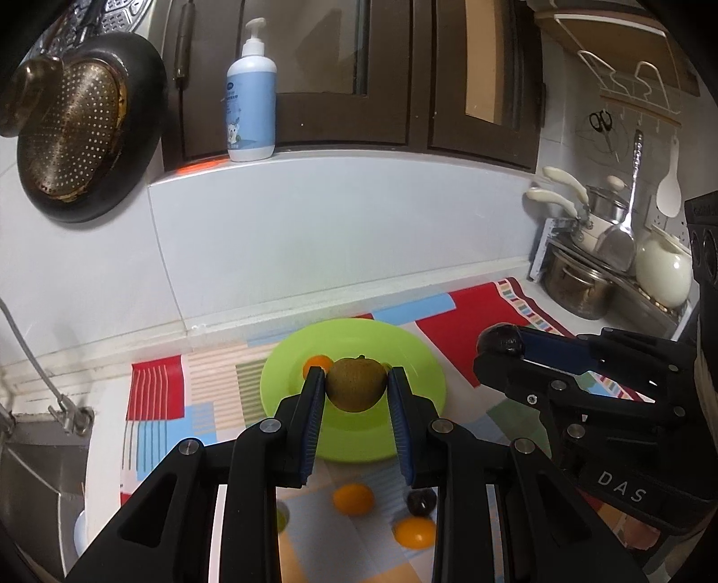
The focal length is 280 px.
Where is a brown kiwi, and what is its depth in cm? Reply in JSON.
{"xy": [355, 381], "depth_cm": 11.0}
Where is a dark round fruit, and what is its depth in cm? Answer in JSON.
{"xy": [420, 501], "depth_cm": 18.7}
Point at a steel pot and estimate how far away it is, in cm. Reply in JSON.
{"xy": [572, 284], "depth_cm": 45.5}
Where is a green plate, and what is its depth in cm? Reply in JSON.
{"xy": [348, 436], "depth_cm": 26.0}
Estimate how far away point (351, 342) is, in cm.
37.8
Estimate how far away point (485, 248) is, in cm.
49.3
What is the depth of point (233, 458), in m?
0.06
